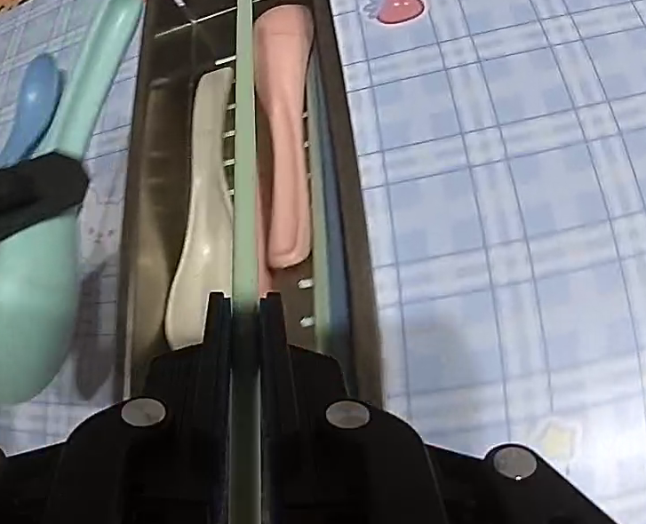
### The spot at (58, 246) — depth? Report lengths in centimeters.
14.8

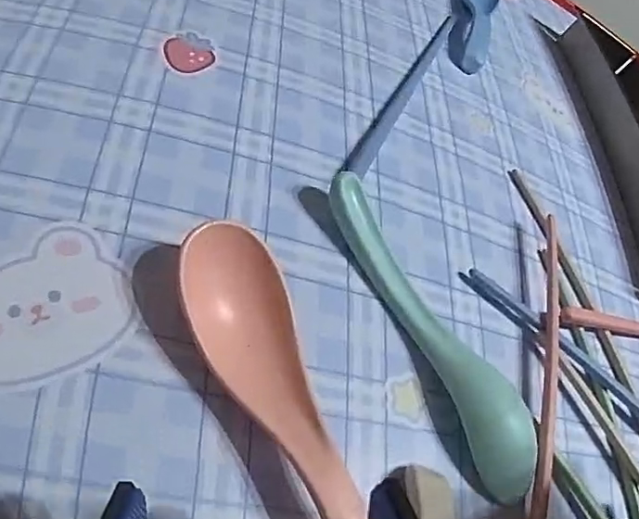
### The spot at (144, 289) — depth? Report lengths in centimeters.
18.2

